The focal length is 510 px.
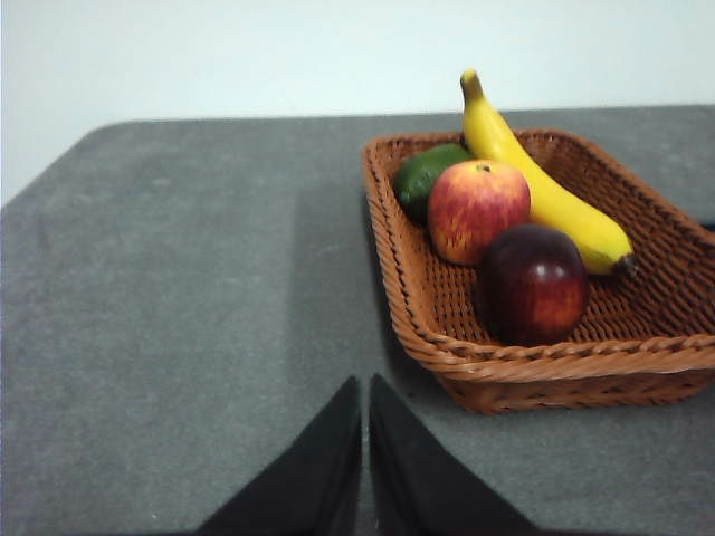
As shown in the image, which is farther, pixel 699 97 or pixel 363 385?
pixel 699 97

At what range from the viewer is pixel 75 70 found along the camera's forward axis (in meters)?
0.643

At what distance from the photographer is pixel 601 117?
697mm

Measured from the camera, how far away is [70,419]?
0.865ft

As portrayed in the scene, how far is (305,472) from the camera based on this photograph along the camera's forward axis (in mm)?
80

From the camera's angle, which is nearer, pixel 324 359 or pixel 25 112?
pixel 324 359

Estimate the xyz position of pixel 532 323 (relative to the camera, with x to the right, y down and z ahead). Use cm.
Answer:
(9.0, 3.0, 27.5)

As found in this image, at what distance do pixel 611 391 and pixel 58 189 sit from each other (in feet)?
1.677

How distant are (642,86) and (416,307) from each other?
66.9 centimetres

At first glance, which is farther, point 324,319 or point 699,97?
point 699,97

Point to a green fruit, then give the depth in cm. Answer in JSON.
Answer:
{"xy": [427, 178], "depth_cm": 38.4}

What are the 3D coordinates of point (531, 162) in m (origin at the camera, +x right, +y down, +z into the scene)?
(0.128, -0.082, 0.392)

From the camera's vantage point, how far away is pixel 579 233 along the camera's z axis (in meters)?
0.333

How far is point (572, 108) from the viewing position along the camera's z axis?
731 millimetres

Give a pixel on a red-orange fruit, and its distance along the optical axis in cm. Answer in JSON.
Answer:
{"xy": [477, 208], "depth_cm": 32.5}

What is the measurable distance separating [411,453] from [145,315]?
29.4 centimetres

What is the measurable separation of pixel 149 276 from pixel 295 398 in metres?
0.169

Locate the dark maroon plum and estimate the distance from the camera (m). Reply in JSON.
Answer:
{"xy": [535, 283], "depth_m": 0.269}

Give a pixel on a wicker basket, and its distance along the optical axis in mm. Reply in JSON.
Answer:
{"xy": [659, 352], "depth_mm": 216}

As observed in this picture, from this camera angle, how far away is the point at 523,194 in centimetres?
33.3

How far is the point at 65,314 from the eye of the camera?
1.102 ft

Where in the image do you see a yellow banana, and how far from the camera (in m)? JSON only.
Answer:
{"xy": [539, 184], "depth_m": 0.374}
